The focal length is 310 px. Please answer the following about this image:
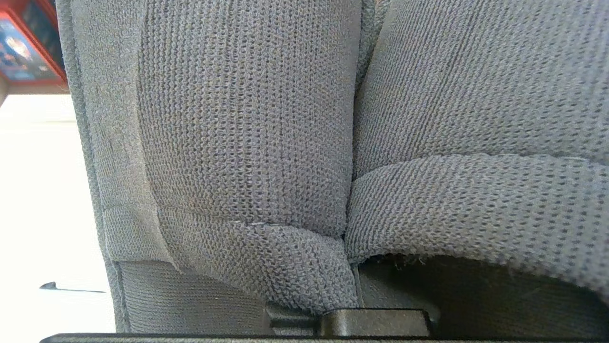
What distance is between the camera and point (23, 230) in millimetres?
675

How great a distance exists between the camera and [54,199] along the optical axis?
2.293 feet

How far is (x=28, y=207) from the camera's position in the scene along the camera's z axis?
0.69 meters

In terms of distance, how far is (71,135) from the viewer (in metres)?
0.74

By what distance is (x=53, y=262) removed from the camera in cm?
64.9

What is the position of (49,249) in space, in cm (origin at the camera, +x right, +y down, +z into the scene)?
(-55.7, 16.5, 66.0)

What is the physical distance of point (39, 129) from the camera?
75.2cm

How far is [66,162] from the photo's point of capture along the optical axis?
2.390 feet

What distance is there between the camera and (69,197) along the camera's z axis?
70.0cm

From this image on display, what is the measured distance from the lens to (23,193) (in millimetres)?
703
